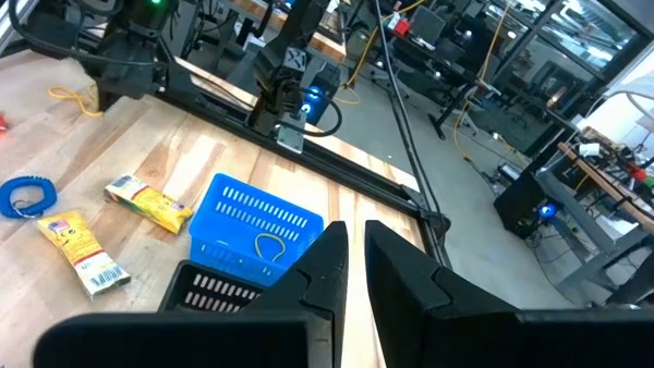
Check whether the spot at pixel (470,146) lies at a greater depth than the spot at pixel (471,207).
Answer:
Yep.
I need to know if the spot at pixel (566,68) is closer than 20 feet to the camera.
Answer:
Yep.
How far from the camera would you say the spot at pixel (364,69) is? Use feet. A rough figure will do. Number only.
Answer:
14
